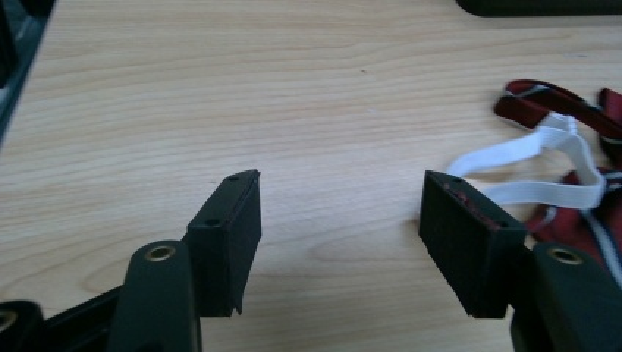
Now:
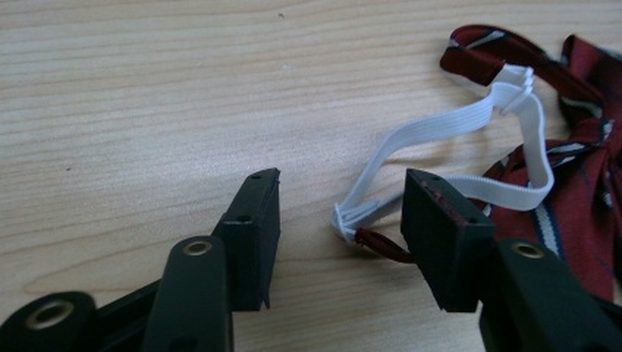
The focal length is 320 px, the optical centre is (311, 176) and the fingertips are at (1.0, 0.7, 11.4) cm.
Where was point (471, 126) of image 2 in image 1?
[525, 155]
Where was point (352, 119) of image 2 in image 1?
[428, 151]
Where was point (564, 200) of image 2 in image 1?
[618, 216]
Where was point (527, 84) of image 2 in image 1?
[570, 127]
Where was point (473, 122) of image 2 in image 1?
[525, 152]
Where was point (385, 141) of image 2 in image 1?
[452, 167]
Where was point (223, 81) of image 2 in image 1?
[324, 120]
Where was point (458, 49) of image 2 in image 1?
[511, 97]
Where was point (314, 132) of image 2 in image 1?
[398, 161]
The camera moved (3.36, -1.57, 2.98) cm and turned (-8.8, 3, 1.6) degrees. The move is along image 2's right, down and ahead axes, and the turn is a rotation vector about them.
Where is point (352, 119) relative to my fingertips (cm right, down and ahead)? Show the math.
Match in image 1: (428, 151)
Lens distortion: small
Without the rotation = (428, 151) rotated by (8.8, -3, -1.6) degrees = (411, 98)
Parallax in x = 411 - 352 = 59 px
Pixels from centre = 411 - 311 = 100 px
Depth = (focal length × move right - pixels from centre × move ahead) / parallax = (320 × 3.36 - 100 × 2.98) / 59 = (1075.2 - 298) / 59 = 777.2 / 59 = 13.2 cm
Right of the camera = (x - centre x) × depth / focal length = (352 - 311) × 13.2 / 320 = 1.7 cm
Down from the camera = (y - centre y) × depth / focal length = (119 - 176) × 13.2 / 320 = -2.4 cm
From the fingertips = (right, down, depth) - fingertips = (1.7, -2.4, 13.2) - (1.0, 0.7, 11.4) = (0.7, -3.1, 1.8) cm
Between the fingers? no
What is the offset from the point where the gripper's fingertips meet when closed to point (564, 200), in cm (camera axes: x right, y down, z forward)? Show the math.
Match in image 1: (618, 216)
Lens distortion: small
Without the rotation = (618, 216) rotated by (8.8, -3, -1.6) degrees = (586, 158)
Parallax in y = 158 - 200 = -42 px
Pixels from centre = 158 - 176 = -18 px
Depth = (focal length × move down - pixels from centre × move ahead) / parallax = (320 × (-1.57) - (-18) × 2.98) / (-42) = (-502.4 - (-53.64)) / (-42) = -448.76 / (-42) = 10.7 cm
Right of the camera = (x - centre x) × depth / focal length = (564 - 311) × 10.7 / 320 = 8.5 cm
Down from the camera = (y - centre y) × depth / focal length = (200 - 176) × 10.7 / 320 = 0.8 cm
From the fingertips = (right, down, depth) - fingertips = (8.5, 0.8, 10.7) - (1.0, 0.7, 11.4) = (7.5, 0.1, -0.7) cm
Between the fingers? no
